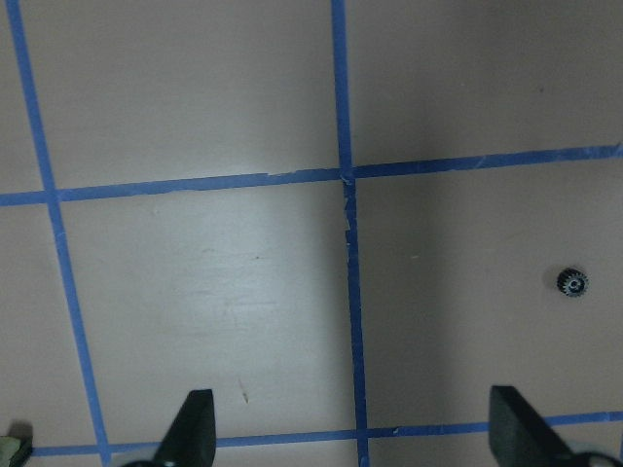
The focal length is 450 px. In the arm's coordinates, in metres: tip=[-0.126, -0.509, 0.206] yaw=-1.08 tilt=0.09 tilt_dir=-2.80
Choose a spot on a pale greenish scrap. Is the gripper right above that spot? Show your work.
Pale greenish scrap: pixel (11, 447)
Spot straight below the gripper: (334, 250)
Gap right in the image ≈ -0.289 m
Gap up in the image ≈ -0.168 m
Image right, in the arm's axes = (cos(yaw), sin(yaw)) = (cos(-1.08), sin(-1.08)) = (0.471, -0.882)
Image up, in the arm's axes = (-sin(yaw), cos(yaw)) = (0.882, 0.471)
Move = gap right × image right + gap up × image up = -0.289 × (0.471, -0.882) + (-0.168) × (0.882, 0.471) = (-0.284, 0.176) m
Target = tip + move = (-0.126, -0.509) + (-0.284, 0.176) = (-0.410, -0.333) m
Distance to move = √((-0.284)² + 0.176²) = 0.334 m
Lined up (within 0.02 m)? 0.334 ≥ 0.02, so no
